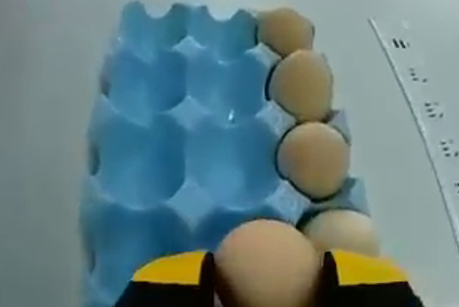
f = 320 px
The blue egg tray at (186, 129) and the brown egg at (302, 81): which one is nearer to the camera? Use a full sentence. When the blue egg tray at (186, 129) and the brown egg at (302, 81) are compared by distance to the camera, the closer is the blue egg tray.
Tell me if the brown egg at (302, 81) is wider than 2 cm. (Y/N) Y
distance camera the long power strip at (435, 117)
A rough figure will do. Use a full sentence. The distance between the lens and the long power strip at (435, 117) is 11 in.
